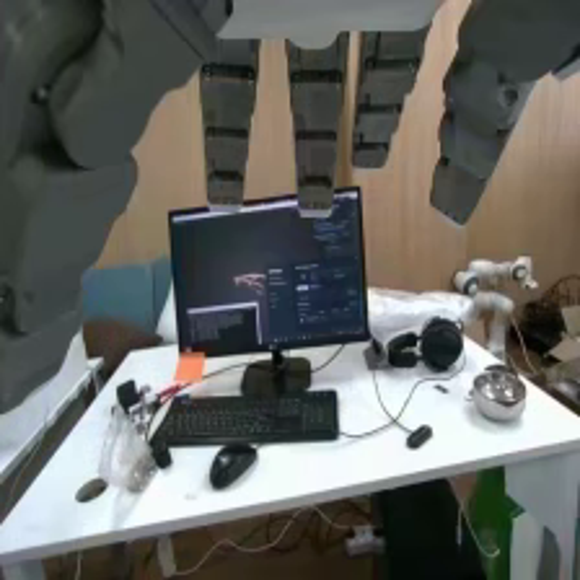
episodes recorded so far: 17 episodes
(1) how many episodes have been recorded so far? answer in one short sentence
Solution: 17 episodes have been recorded so far.
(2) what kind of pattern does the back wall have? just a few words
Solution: light wood grain
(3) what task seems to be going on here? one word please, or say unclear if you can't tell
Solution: unclear
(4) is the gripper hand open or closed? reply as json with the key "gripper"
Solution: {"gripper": "open"}
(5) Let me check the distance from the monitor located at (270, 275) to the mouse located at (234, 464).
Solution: 41.4 centimeters
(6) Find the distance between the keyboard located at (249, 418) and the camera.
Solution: 86.7 centimeters
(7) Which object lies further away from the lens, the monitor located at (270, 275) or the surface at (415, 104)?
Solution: the surface at (415, 104)
